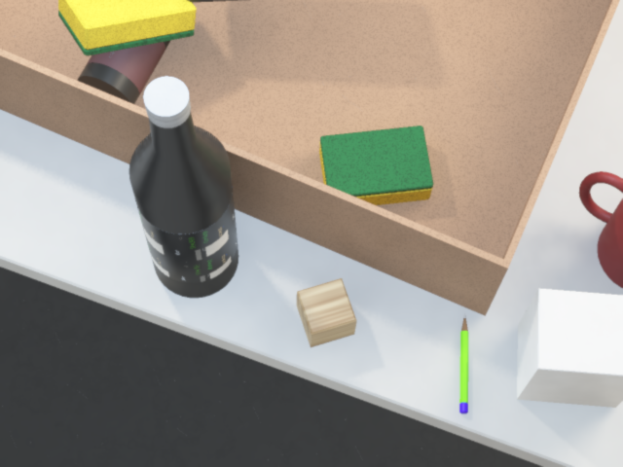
Quick one: depth of the block at pixel (326, 312)? Use cm. Roughly is fine. Answer in JSON.
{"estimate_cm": 105}
Quick one: depth of the bottle at pixel (184, 196)? Use cm. Roughly is fine. Answer in JSON.
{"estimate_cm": 90}
Quick one: depth of the pencil at pixel (463, 368)? Use cm. Roughly is fine. Answer in JSON.
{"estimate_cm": 106}
Quick one: depth of the box at pixel (571, 348)? Use cm. Roughly is fine. Answer in JSON.
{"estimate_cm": 98}
Quick one: depth of pixel (526, 135)? Use cm. Roughly is fine. Answer in JSON.
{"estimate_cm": 115}
Quick one: depth of pixel (559, 393)? Use cm. Roughly is fine. Answer in JSON.
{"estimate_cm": 103}
